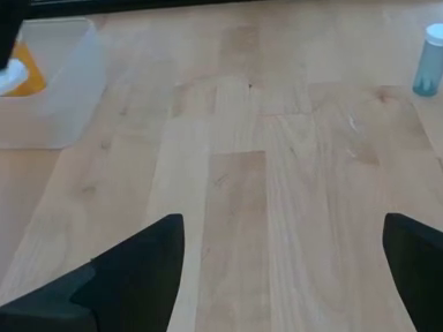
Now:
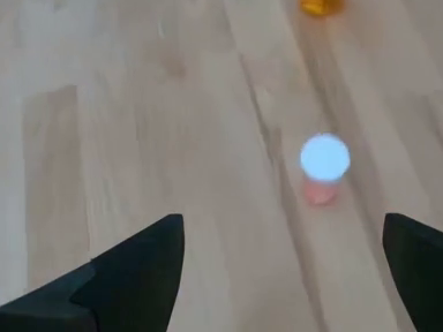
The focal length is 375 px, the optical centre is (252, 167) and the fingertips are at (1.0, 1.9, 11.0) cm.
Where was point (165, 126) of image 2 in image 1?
[359, 206]
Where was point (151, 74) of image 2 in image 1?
[343, 157]
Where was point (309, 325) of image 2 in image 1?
out of view
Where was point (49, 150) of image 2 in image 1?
[233, 202]
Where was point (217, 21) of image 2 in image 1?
[410, 125]
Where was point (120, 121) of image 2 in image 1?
[310, 191]
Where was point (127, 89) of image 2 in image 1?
[318, 164]
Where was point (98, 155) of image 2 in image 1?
[285, 217]
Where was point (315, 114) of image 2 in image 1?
out of view
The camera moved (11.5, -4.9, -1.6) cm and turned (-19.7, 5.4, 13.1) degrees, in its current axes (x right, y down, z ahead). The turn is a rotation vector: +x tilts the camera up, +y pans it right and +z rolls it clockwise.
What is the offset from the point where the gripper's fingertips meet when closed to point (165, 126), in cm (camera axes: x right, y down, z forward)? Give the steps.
Same point in image 1: (359, 206)
Lens distortion: small
Without the rotation = (359, 206) rotated by (19.7, -5.4, -13.1) degrees = (316, 55)
Disparity in x = 316 - 165 = 151 px
Pixels from centre = 316 - 252 = 64 px
Depth = (focal length * move right - pixels from centre * move ahead) / disparity = (375 * 11.5 - 64 * (-1.6)) / 151 = (4312.5 - (-102.4)) / 151 = 4414.9 / 151 = 29.2 cm
Right of the camera = (x - centre x) * depth / focal length = (165 - 252) * 29.2 / 375 = -6.8 cm
Down from the camera = (y - centre y) * depth / focal length = (126 - 167) * 29.2 / 375 = -3.2 cm
From the fingertips = (right, down, depth) - fingertips = (-6.8, -3.2, 29.2) - (1.0, 1.9, 11.0) = (-7.8, -5.1, 18.2) cm
Between the fingers? no
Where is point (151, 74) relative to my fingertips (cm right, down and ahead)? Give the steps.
Same point in image 1: (343, 157)
Lens distortion: small
Without the rotation = (343, 157) rotated by (19.7, -5.4, -13.1) degrees = (292, 6)
Disparity in x = 292 - 151 = 141 px
Pixels from centre = 292 - 252 = 40 px
Depth = (focal length * move right - pixels from centre * move ahead) / disparity = (375 * 11.5 - 40 * (-1.6)) / 141 = (4312.5 - (-64)) / 141 = 4376.5 / 141 = 31.0 cm
Right of the camera = (x - centre x) * depth / focal length = (151 - 252) * 31.0 / 375 = -8.3 cm
Down from the camera = (y - centre y) * depth / focal length = (74 - 167) * 31.0 / 375 = -7.7 cm
From the fingertips = (right, down, depth) - fingertips = (-8.3, -7.7, 31.0) - (1.0, 1.9, 11.0) = (-9.3, -9.6, 20.0) cm
Between the fingers? no
